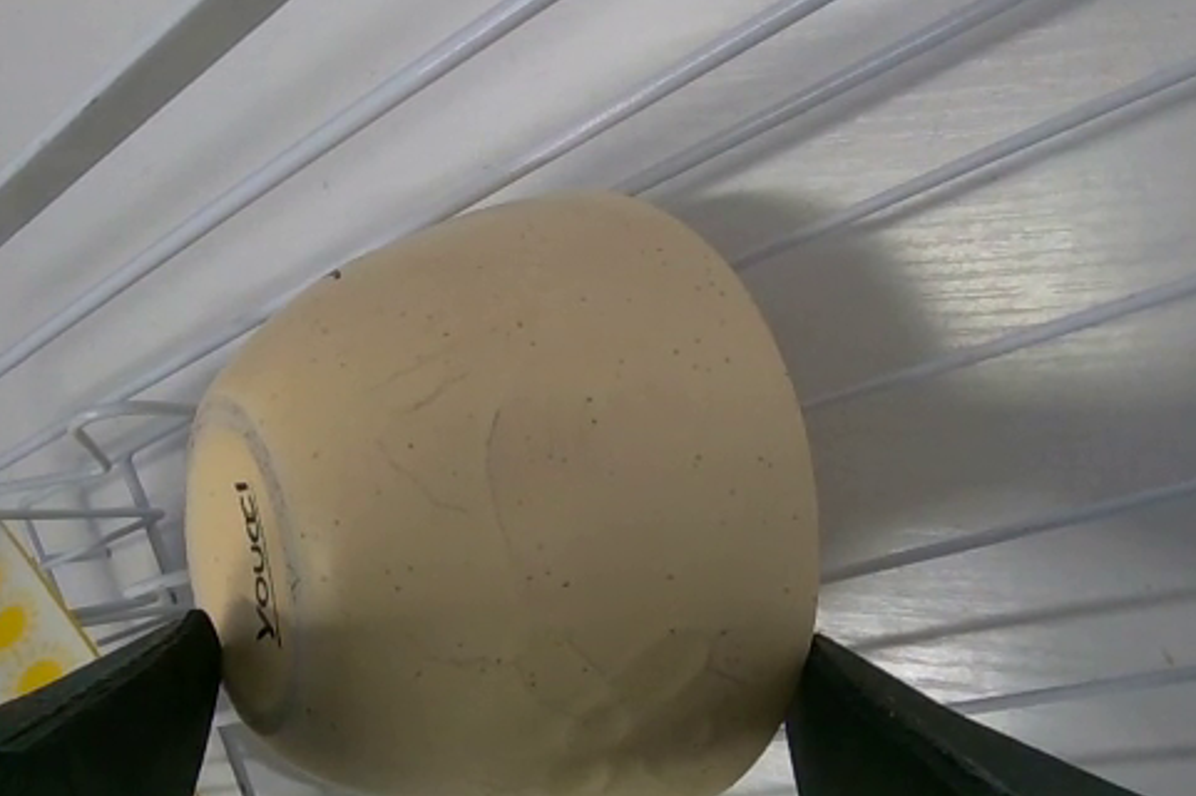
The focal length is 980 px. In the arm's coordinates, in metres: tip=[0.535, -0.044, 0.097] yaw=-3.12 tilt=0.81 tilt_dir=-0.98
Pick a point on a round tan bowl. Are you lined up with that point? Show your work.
Round tan bowl: pixel (503, 508)
Going straight down, the gripper lands at: (502, 649)
Error right in the image ~ 0.015 m
Error up in the image ~ 0.028 m
Image right, in the arm's axes = (cos(yaw), sin(yaw)) = (cos(-3.12), sin(-3.12)) = (-1.000, -0.022)
Image up, in the arm's axes = (-sin(yaw), cos(yaw)) = (0.022, -1.000)
Move = error right * image right + error up * image up = 0.015 * (-1.000, -0.022) + 0.028 * (0.022, -1.000) = (-0.014, -0.028) m
New position = tip + move = (0.535, -0.044) + (-0.014, -0.028) = (0.521, -0.072) m
Length of the move = sqrt((-0.014)**2 + (-0.028)**2) = 0.031 m
Lined up (within 0.02 m)? 0.031 >= 0.02, so no
